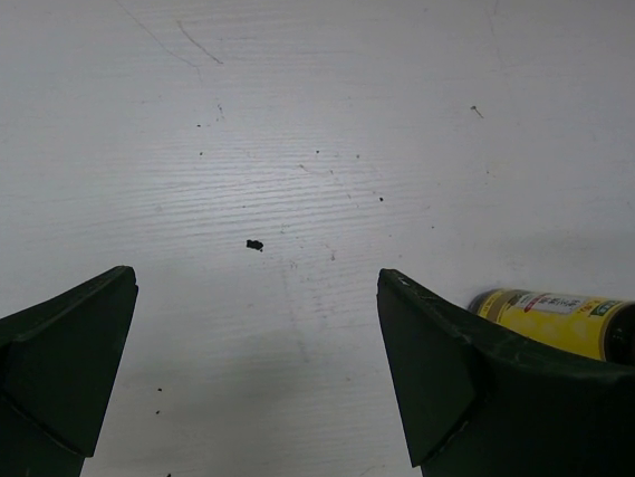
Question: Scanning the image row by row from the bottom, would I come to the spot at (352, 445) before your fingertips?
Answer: yes

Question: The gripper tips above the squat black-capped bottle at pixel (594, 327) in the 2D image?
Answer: yes

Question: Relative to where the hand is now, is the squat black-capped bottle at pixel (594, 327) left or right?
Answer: right

